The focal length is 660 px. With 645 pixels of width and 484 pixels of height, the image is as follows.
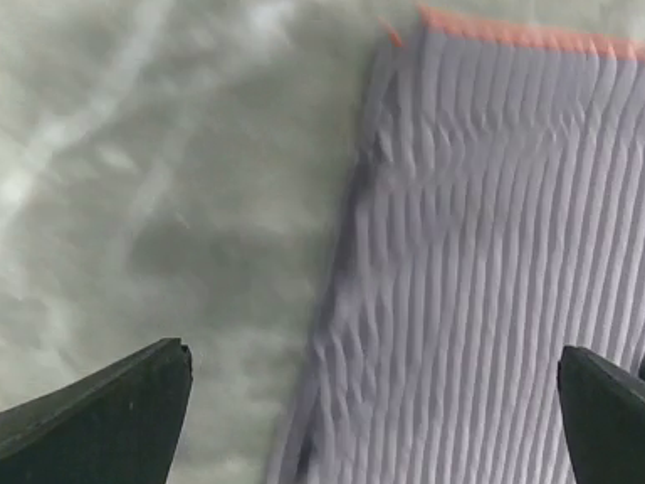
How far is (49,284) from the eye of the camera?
0.193 m

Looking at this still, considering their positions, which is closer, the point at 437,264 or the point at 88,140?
the point at 88,140

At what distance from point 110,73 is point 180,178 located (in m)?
0.033

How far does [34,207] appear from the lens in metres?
0.186

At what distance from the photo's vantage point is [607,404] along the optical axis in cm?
11.0

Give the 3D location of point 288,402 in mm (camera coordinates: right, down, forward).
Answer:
(-12, 56, 231)

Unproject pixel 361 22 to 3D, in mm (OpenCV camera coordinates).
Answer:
(12, -64, 196)

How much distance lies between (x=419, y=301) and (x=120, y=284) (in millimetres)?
101

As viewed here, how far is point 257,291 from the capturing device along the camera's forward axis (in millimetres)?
214

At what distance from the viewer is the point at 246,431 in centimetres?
22.9

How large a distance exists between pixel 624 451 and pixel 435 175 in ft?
0.436

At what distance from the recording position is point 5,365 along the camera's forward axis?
19.7cm

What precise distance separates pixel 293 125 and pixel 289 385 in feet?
0.293

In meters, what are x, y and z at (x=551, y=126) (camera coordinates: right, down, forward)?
(0.082, -0.041, 0.229)

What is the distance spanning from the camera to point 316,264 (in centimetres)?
21.7

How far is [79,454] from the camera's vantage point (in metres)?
0.102

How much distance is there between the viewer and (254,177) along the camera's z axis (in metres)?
0.201

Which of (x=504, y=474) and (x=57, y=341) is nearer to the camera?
(x=57, y=341)

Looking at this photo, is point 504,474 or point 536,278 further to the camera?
point 504,474

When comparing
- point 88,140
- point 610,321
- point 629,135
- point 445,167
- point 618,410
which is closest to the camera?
point 618,410

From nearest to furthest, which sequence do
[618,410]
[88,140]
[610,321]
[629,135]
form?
[618,410]
[88,140]
[629,135]
[610,321]

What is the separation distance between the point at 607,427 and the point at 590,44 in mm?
158
